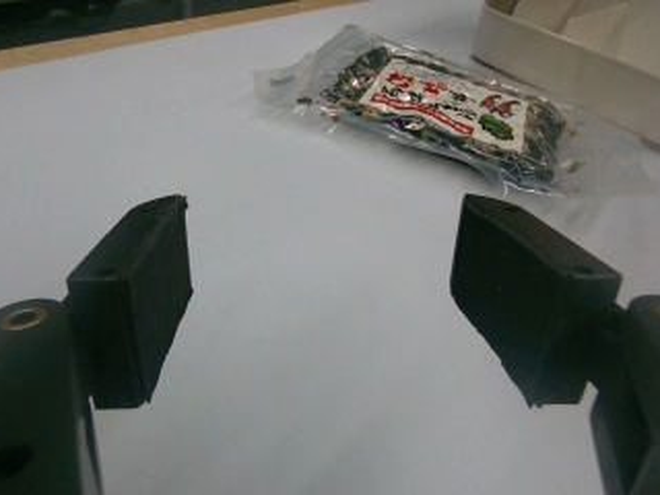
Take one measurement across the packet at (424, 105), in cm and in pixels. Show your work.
Actual size ≈ 23.5 cm
Edges: (302, 61), (590, 166)
Size in the image = √((590 - 302)² + (166 - 61)²) = 307 px
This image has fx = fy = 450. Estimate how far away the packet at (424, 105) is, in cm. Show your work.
Distance = focal length × actual size / size in the image = 450 × 23.5 / 307 = 34.4 cm
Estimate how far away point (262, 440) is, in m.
0.17
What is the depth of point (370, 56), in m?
0.39
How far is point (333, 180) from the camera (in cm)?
28.5
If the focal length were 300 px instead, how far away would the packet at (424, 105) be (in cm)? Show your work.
Distance = focal length × actual size / size in the image = 300 × 23.5 / 307 = 23.0 cm
